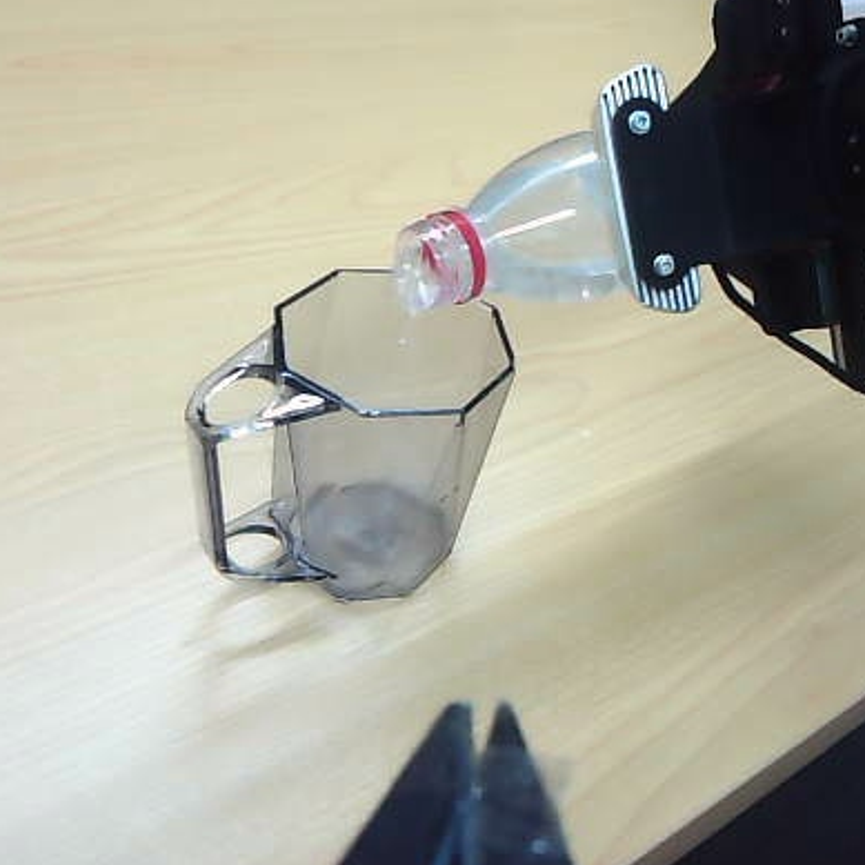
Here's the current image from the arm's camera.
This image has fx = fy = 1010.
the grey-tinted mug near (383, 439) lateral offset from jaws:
left: 5.4 centimetres
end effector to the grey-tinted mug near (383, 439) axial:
19.8 centimetres
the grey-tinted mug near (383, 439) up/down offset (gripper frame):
down: 10.2 centimetres
